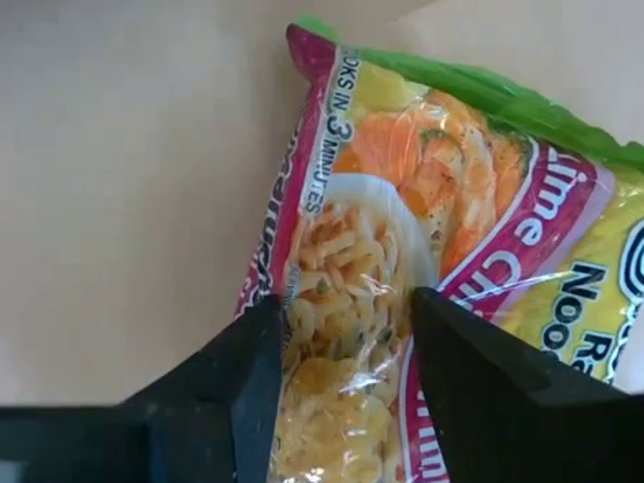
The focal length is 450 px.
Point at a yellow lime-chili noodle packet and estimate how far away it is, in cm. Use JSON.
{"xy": [434, 197], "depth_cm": 10.0}
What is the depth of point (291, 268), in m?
0.10
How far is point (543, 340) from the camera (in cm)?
10.6
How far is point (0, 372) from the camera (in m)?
0.12
